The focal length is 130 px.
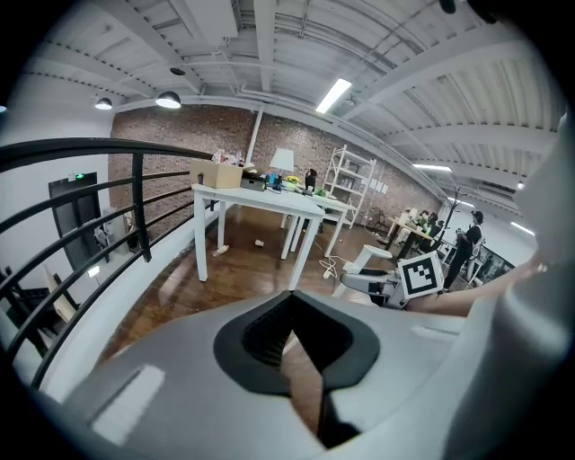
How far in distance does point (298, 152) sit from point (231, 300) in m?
3.606

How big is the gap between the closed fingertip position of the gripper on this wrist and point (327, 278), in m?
1.484

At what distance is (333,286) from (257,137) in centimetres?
365.2

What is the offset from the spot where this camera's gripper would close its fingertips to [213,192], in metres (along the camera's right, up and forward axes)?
(-0.435, 0.250, 0.602)

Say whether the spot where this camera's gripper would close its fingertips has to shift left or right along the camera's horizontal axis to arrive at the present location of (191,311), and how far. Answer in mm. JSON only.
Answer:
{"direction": "left", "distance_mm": 656}

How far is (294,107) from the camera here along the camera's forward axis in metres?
2.649

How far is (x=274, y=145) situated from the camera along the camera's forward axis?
3.219 meters

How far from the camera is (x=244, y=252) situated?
58.80 inches

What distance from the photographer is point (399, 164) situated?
3.718 m

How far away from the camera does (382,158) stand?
11.899ft

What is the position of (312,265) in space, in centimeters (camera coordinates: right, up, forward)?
(29.3, -46.9, 160.2)

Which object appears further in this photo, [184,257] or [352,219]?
[352,219]

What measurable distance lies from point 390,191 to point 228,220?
5143 mm

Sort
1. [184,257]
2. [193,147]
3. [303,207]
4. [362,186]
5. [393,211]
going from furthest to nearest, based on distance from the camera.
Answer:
[393,211] → [362,186] → [193,147] → [184,257] → [303,207]

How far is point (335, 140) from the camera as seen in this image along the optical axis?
3.319 m

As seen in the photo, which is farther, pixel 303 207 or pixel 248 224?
pixel 248 224

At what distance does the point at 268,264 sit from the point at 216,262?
52.3 cm

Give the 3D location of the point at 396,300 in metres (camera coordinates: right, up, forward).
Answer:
(0.188, -0.128, 0.182)

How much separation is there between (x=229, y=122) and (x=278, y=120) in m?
1.259

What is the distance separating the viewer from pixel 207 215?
75.55 inches

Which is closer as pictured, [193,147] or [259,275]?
[259,275]

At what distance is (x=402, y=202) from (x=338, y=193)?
2906 millimetres

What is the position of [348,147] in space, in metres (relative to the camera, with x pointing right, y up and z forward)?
(1.737, 2.292, 3.427)

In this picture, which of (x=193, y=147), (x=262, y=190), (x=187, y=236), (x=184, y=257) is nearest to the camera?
(x=262, y=190)

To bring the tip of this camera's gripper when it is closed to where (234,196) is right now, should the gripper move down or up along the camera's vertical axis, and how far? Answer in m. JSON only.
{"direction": "up", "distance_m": 0.228}

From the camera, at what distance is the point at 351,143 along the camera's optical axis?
11.101ft

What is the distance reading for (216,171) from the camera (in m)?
0.652
